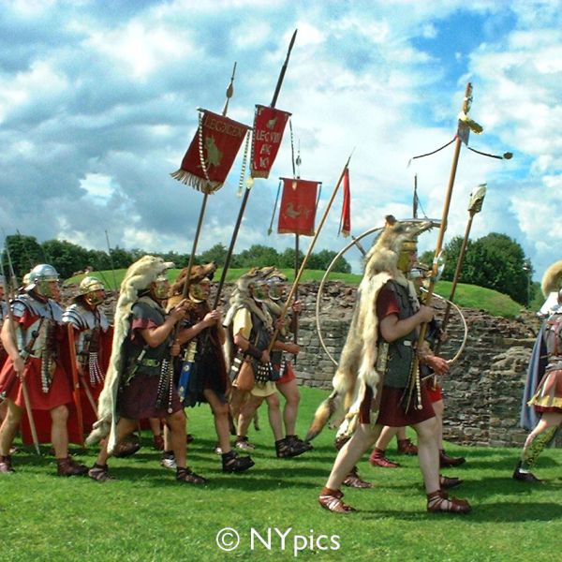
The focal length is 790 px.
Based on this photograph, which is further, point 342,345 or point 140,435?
point 342,345

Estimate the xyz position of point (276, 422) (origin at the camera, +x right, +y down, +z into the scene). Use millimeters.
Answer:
(-44, 1473, 8172)

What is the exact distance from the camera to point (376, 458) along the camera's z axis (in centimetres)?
766

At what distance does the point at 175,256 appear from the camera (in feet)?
133

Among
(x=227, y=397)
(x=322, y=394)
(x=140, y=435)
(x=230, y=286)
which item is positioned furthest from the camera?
(x=230, y=286)

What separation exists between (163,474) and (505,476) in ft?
10.1

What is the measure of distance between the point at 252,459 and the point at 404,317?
10.3ft

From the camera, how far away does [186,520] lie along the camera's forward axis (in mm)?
5234

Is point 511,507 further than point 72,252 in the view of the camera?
No

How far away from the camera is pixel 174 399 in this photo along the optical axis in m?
6.40

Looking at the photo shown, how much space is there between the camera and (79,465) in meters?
6.79

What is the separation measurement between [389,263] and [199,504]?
7.28ft

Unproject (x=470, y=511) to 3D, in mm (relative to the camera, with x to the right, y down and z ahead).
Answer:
(1358, 1653, 5637)

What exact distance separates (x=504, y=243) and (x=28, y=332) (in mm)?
60208

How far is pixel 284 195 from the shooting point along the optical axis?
11312 millimetres

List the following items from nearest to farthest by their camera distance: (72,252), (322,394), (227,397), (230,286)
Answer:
1. (227,397)
2. (322,394)
3. (230,286)
4. (72,252)

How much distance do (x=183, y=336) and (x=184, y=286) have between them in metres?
0.46

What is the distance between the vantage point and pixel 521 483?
6.78 metres

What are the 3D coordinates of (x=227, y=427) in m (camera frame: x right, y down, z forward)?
(-0.48, 1.32, 7.09)

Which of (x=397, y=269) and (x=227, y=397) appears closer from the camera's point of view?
(x=397, y=269)

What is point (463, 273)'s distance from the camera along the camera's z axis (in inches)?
2205

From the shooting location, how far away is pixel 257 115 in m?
8.56

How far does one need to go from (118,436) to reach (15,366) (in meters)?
1.09
